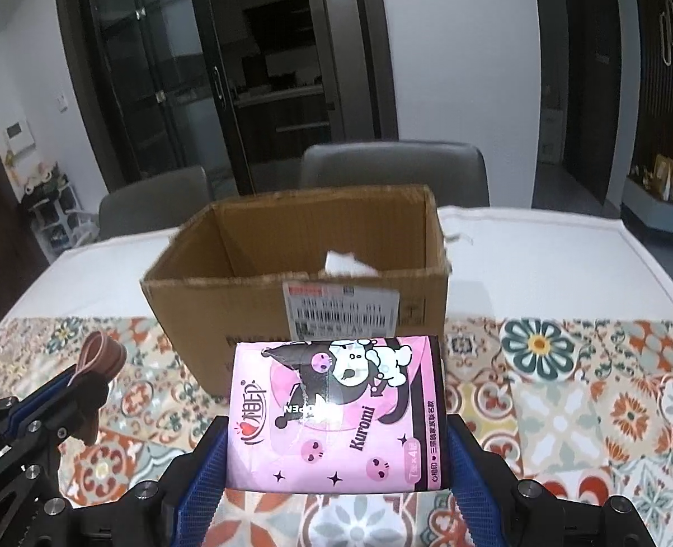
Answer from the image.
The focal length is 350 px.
**Question:** Range to point (x=55, y=187)? Give it in centimeters. Round it. Digits only.
**Answer:** 146

**Question:** Need depth of point (x=287, y=104) from the camera. Give it in centimeters. Round it. Digits only.
**Answer:** 304

**Question:** How far from the camera would you say point (x=122, y=160) is? Give it in centimeters. Round it. Digits only.
**Answer:** 161

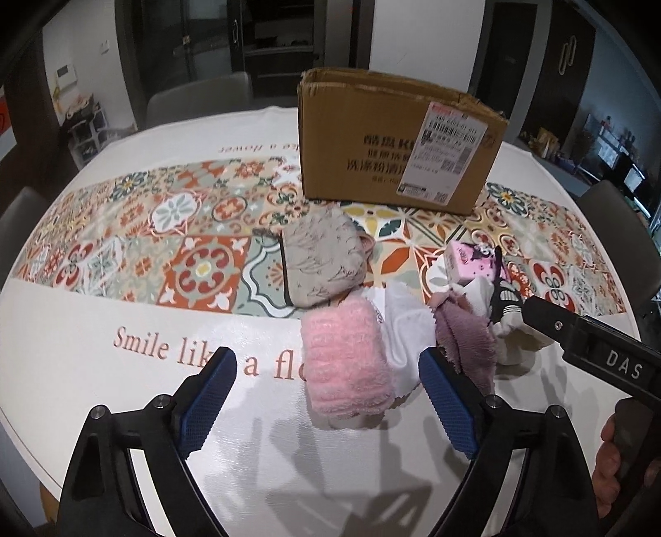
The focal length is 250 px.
**Question:** Range to point (x=476, y=115)? Give it in centimeters. Round it. Digits only.
**Answer:** 19

**Question:** Need depth of point (x=324, y=176) from the camera. Give it in centimeters. Round it. Digits only.
**Answer:** 28

**Question:** How far from the camera would you say point (x=302, y=102) is? Give it in centimeters. Round it. Digits only.
**Answer:** 21

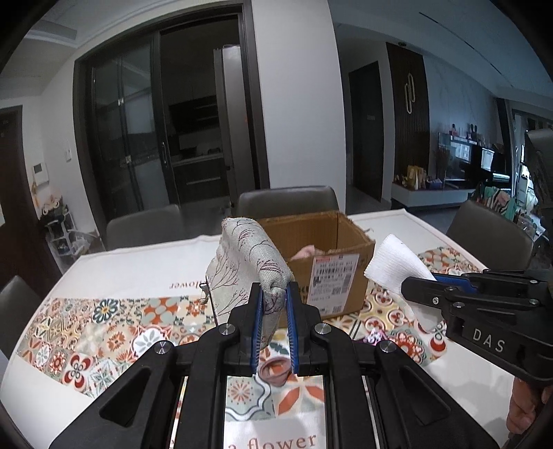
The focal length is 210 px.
**Question:** Range to point (x=198, y=306)? Give it in centimeters. Round it. Digits only.
**Answer:** 42

**Question:** Need depth of point (x=430, y=194) from the camera. Give it in centimeters. Round it. Digits only.
**Answer:** 205

**Question:** How far from the camera would you say point (x=210, y=171) is? Give it in centimeters. Round it. Digits only.
**Answer:** 315

